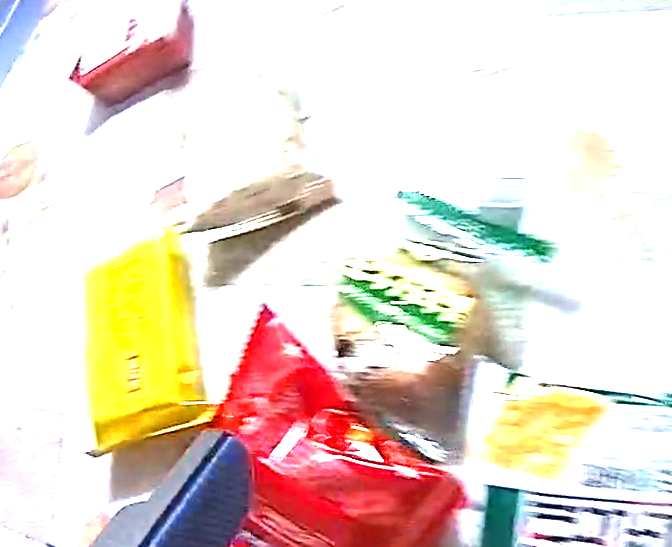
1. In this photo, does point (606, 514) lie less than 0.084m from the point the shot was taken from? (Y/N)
N
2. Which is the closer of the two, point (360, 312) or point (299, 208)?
point (360, 312)
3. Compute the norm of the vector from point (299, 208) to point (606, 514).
0.159m
